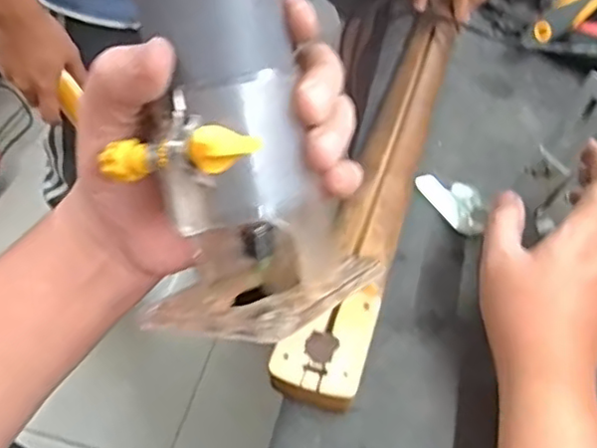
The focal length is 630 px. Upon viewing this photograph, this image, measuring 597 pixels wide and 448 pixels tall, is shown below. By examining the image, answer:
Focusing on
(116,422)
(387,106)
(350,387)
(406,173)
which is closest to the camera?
(350,387)

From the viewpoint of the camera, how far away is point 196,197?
0.26 metres

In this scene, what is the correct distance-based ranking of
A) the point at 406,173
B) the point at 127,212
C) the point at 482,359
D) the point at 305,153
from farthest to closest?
1. the point at 406,173
2. the point at 482,359
3. the point at 127,212
4. the point at 305,153

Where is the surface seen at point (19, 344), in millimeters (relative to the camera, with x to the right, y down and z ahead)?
(-143, 61, 334)

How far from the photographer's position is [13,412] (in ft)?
1.15

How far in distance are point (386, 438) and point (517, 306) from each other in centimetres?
11.6

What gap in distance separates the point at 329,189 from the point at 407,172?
23.4cm

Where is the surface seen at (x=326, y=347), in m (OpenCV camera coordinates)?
(0.018, 0.079, 0.408)

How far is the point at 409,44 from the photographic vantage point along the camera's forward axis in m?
0.63

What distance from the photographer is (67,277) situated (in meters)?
0.33

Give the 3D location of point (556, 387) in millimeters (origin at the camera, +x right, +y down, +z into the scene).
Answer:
(146, 92, 356)

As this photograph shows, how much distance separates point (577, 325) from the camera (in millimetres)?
374

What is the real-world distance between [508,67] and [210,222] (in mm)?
477

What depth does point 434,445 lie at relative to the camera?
39.7 cm

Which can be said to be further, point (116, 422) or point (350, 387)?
point (116, 422)

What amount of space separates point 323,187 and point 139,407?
1.01 meters

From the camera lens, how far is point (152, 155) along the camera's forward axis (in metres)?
0.26

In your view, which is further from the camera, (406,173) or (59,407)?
(59,407)

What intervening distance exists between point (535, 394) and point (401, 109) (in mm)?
286

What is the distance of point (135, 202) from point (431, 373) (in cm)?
23.0

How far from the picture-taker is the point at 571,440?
0.34 m

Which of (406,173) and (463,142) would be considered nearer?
(406,173)

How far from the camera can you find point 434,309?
458mm
